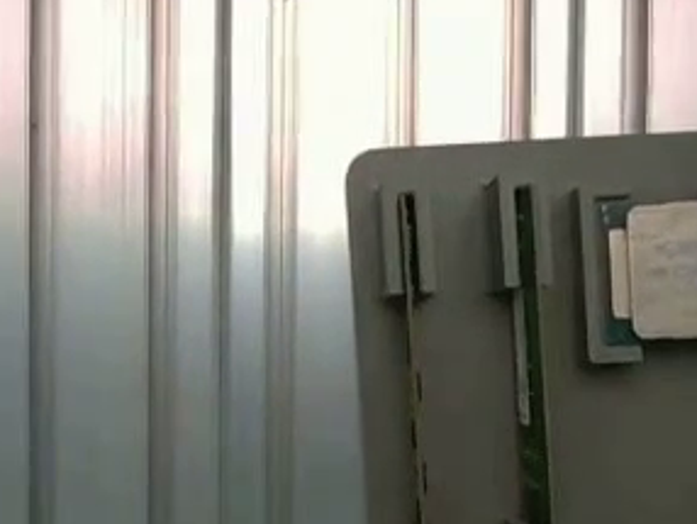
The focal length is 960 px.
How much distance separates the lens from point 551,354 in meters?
0.317

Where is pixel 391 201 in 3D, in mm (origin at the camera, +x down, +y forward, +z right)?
(-18, 303, 13)

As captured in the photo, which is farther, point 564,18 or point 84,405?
point 564,18

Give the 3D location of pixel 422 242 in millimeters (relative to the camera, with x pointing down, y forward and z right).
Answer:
(-5, 300, 23)

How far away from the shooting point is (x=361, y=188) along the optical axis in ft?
1.059

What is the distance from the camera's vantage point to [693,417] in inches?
12.45

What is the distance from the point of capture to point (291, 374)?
1.050 feet

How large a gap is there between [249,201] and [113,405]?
8.2cm

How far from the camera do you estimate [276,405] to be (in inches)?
12.55

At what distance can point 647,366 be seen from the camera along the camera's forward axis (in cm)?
31.7

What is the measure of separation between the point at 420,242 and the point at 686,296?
3.45 inches

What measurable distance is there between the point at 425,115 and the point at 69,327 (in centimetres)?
13.9

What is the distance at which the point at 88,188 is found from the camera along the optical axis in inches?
12.82

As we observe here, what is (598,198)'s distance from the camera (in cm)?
31.4

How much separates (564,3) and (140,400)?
197 mm

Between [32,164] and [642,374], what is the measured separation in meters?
0.215

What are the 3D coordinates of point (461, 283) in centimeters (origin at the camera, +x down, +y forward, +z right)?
(0.8, 31.8, 3.7)

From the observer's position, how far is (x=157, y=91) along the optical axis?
0.332 m

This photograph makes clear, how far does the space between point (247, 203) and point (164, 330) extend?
2.00 inches

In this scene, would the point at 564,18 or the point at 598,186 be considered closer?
the point at 598,186
